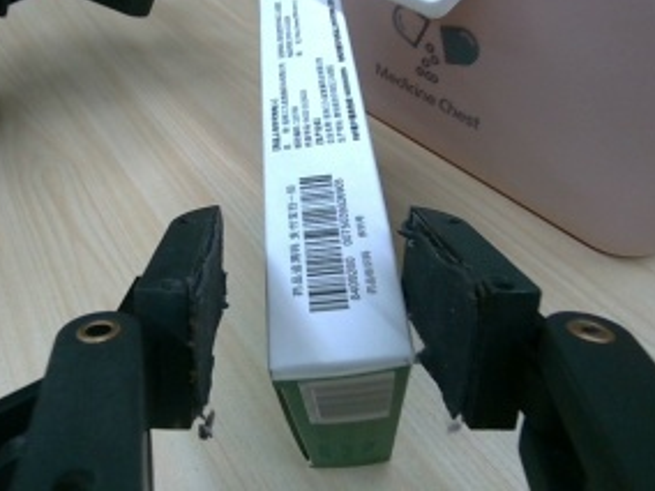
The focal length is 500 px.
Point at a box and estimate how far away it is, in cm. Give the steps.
Pixel: (321, 169)
Edges: (266, 235), (387, 218)
Size in the image = sqrt((387 - 266)**2 + (235 - 218)**2) = 122 px
Actual size ~ 2.8 cm
Depth = focal length * actual size / size in the image = 500 * 2.8 / 122 = 11.5 cm
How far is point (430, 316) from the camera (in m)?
0.088
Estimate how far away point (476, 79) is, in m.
0.189
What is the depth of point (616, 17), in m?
0.137
